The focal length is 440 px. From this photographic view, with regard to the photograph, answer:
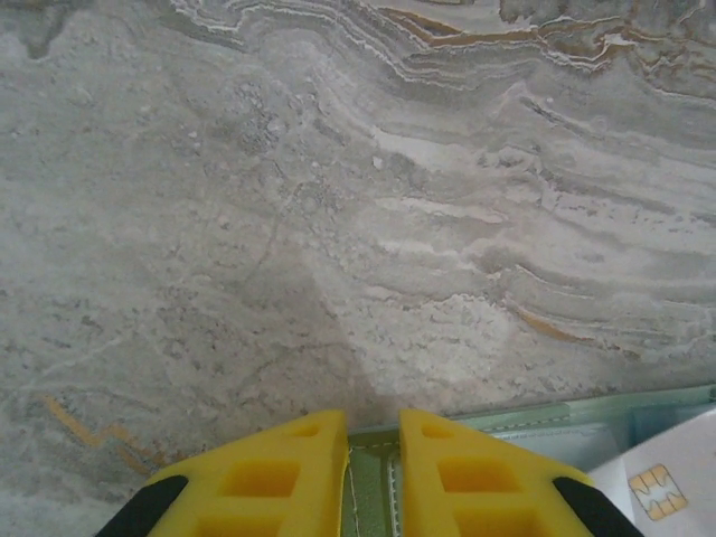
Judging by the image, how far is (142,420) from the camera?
0.280 ft

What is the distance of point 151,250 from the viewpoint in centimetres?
8.9

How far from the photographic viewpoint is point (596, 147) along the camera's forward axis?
0.120 m

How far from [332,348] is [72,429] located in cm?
5.2

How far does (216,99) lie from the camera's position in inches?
3.76

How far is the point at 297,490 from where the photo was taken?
0.198ft

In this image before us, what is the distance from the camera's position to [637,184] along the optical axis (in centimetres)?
12.2

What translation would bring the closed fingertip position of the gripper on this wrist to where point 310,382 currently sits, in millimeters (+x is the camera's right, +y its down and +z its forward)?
(-13, -11, 1)

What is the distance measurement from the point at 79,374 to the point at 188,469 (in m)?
0.035

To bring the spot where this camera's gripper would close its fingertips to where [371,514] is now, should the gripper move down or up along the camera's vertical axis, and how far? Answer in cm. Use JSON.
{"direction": "down", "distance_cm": 1.7}

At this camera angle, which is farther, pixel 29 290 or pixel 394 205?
pixel 394 205

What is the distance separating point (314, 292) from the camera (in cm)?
9.7

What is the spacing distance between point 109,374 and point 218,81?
0.065m

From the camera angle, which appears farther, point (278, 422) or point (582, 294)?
point (582, 294)

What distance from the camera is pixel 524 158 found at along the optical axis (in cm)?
11.4

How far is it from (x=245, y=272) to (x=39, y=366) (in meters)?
0.042

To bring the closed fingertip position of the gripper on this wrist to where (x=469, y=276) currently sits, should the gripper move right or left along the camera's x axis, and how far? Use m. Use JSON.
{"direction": "right", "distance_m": 0.024}

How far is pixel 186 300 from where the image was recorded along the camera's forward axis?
0.090 m

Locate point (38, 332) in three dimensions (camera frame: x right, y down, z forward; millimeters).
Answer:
(-62, 12, 82)

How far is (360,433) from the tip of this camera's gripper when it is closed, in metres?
0.003

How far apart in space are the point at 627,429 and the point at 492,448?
5.7 cm

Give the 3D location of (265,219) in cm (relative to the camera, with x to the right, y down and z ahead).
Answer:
(-2.1, -1.1, 9.5)

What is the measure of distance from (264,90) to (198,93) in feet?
0.047

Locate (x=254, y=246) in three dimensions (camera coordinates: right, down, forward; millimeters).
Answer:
(-23, -5, 94)
